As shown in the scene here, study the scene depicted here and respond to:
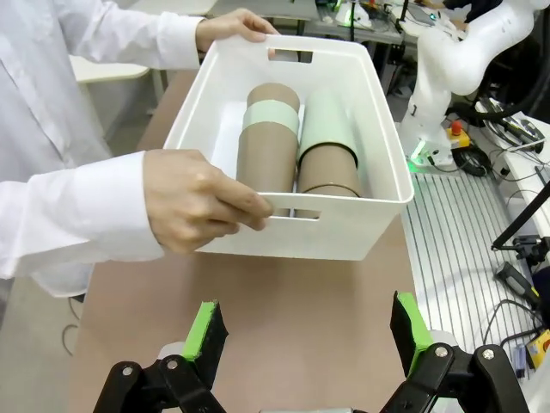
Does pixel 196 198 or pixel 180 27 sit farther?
pixel 180 27

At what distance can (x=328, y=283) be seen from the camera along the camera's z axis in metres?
0.530

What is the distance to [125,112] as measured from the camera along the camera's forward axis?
2253mm

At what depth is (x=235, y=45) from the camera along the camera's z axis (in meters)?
0.466

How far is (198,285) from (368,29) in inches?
73.32

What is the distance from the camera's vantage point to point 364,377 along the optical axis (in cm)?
43.5

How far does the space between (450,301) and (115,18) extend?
93.6 cm

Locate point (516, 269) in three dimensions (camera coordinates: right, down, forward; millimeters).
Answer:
(709, 169, 711)

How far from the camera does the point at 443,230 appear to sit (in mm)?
781

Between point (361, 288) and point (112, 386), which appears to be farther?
point (361, 288)

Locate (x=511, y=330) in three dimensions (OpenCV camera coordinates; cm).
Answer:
(61.6, 30.9, 60.3)

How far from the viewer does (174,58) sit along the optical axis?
1.571ft

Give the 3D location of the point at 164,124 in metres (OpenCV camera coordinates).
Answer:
(-0.287, -0.227, 0.753)

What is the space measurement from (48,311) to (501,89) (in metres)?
3.619

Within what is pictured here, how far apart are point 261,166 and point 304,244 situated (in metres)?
0.102

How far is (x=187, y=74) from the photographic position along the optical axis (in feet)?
2.978

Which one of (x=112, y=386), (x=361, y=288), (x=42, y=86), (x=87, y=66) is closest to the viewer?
(x=112, y=386)

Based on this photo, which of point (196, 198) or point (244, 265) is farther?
point (244, 265)

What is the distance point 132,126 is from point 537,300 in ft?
8.272

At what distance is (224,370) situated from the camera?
434 mm

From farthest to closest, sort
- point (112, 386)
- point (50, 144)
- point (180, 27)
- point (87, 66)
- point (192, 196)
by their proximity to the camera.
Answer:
point (87, 66) > point (180, 27) > point (50, 144) > point (192, 196) > point (112, 386)

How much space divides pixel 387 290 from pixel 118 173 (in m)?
0.477

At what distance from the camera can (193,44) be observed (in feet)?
1.500
